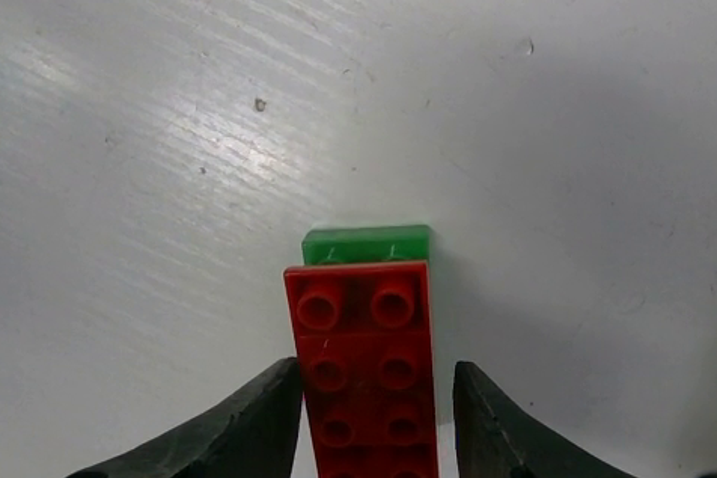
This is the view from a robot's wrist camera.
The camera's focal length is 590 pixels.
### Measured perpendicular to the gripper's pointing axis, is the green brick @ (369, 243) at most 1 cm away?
No

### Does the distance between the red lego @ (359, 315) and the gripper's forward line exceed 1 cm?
Yes

